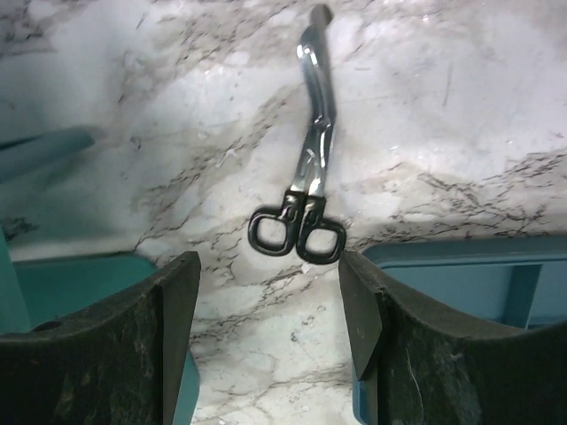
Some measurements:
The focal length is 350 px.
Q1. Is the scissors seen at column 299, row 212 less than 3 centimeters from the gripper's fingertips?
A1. No.

